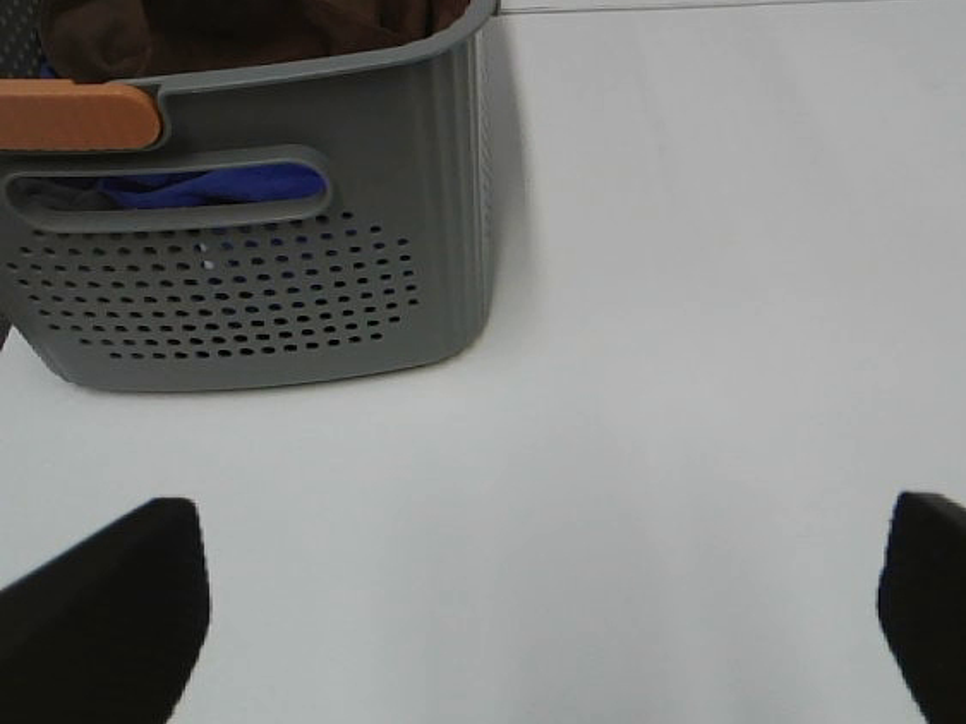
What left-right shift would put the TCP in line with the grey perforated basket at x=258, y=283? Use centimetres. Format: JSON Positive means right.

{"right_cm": -12.3}

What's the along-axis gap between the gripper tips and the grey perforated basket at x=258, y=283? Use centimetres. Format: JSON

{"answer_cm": 25.7}

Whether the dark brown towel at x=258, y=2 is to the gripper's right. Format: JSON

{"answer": false}

